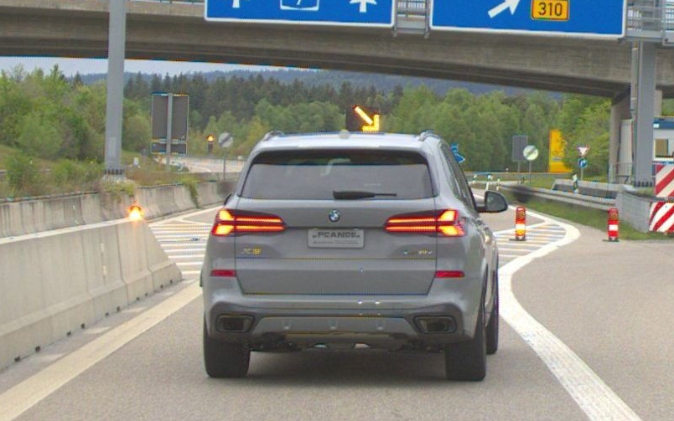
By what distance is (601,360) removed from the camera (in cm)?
2304

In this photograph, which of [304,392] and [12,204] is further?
[12,204]

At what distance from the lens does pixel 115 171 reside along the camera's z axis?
223ft

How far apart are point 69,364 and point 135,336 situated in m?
3.56

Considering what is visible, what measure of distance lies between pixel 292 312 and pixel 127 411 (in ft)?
5.08

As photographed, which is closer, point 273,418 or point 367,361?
point 273,418

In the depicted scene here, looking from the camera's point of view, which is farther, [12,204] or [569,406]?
[12,204]

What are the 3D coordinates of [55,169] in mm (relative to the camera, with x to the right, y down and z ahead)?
(-5702, -827, 58336)

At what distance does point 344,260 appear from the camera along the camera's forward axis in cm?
1894

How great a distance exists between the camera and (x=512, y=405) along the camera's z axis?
1862 cm

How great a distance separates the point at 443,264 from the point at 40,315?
4.46m

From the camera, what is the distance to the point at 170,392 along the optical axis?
19.4m

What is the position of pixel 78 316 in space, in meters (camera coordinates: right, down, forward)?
(-2.19, 0.89, 24.37)

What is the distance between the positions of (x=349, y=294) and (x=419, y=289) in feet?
1.51

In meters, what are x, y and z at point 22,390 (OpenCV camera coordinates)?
(-2.10, 1.20, 19.28)

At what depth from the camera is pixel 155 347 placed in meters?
24.3

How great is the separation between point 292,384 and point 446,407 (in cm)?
216

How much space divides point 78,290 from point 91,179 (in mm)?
39450

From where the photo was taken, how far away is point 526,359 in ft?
75.8

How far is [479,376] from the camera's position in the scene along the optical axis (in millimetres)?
19560

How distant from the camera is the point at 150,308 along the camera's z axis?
3039 centimetres

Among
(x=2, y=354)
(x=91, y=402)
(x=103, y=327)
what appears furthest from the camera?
(x=103, y=327)

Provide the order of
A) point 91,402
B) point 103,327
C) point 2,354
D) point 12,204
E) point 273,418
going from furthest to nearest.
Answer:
1. point 12,204
2. point 103,327
3. point 2,354
4. point 91,402
5. point 273,418
